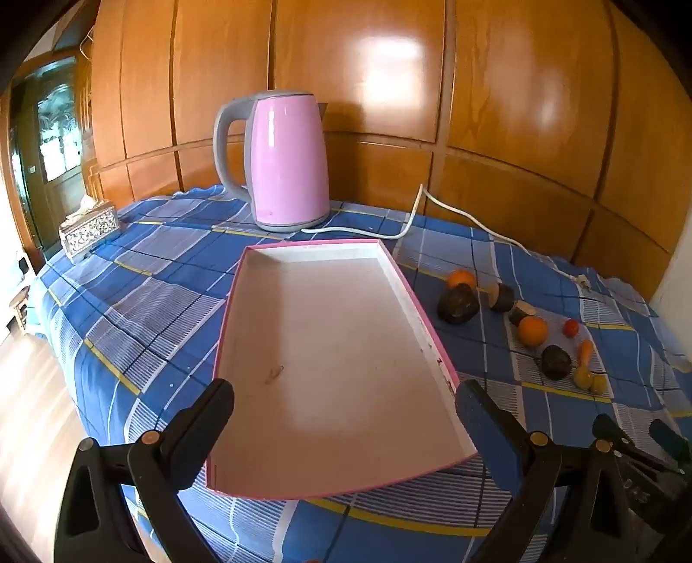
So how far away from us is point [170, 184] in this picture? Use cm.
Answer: Around 70.9 cm.
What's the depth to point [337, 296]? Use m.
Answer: Estimated at 0.309 m.
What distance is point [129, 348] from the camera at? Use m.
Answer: Somewhere near 0.227 m.
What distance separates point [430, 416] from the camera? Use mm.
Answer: 195 mm.
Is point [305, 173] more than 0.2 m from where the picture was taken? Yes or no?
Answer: yes
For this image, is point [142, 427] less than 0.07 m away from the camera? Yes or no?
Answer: no
